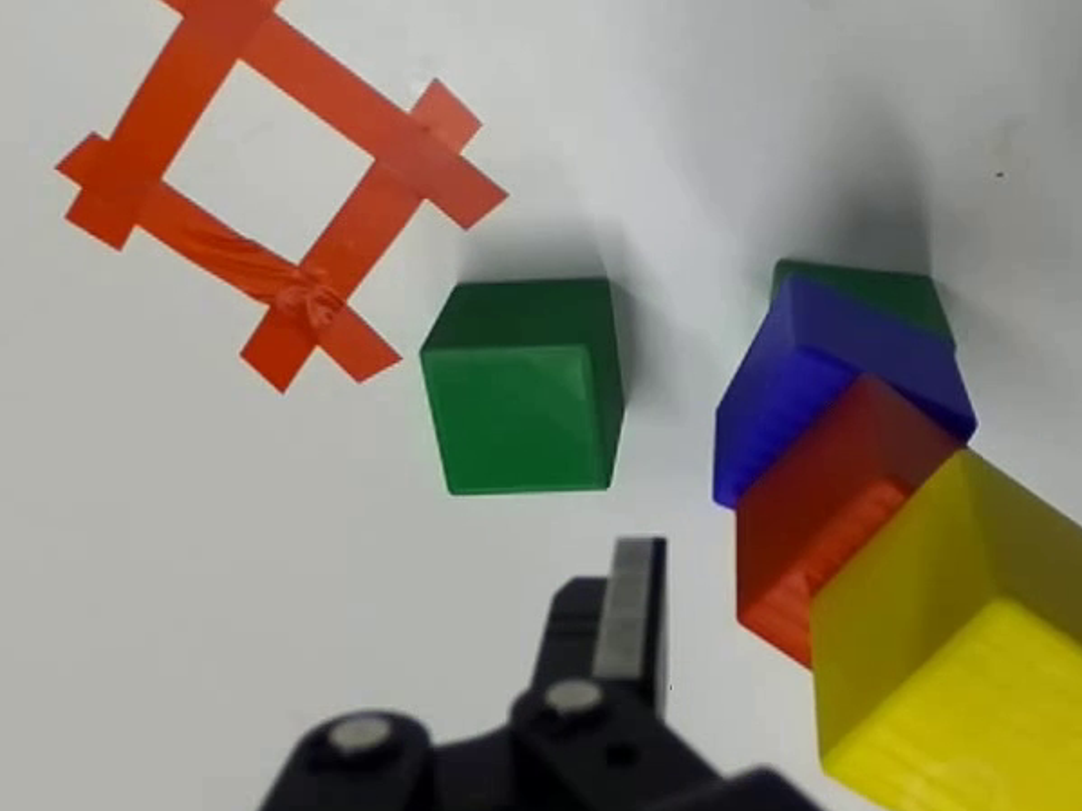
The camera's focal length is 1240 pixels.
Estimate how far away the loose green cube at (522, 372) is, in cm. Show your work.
Physical span ~ 6.7 cm
Edges: (518, 278), (529, 494)
Apparent span = sqrt((529 - 518)**2 + (494 - 278)**2) = 216 px
Distance from the camera = focal length * physical span / apparent span = 1240 * 6.7 / 216 = 38.5 cm
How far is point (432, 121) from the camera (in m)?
0.365
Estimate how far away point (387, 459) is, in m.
0.424
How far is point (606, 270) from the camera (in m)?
0.386
